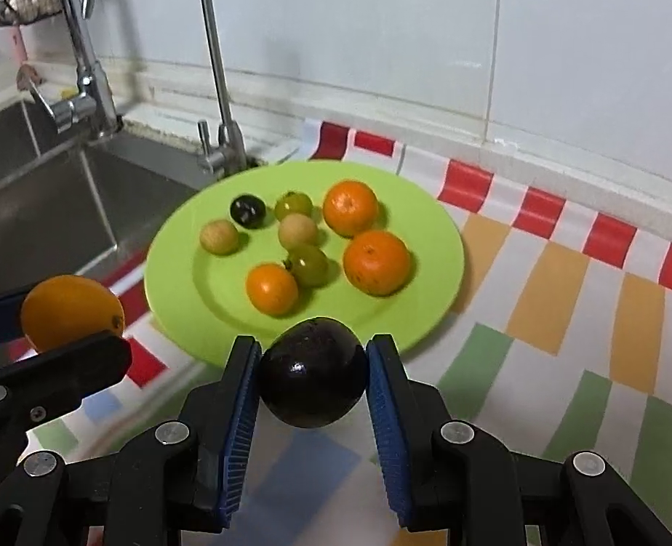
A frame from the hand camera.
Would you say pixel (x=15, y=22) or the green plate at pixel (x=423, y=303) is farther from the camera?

Pixel (x=15, y=22)

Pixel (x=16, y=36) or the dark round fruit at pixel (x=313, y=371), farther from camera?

Pixel (x=16, y=36)

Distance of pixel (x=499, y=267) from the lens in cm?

30.9 cm

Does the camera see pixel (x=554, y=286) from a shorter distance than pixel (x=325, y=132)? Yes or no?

Yes

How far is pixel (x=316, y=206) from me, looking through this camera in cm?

35.3 cm

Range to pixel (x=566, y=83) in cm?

28.9 cm

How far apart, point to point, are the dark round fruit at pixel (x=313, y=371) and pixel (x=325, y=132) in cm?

35.6 cm

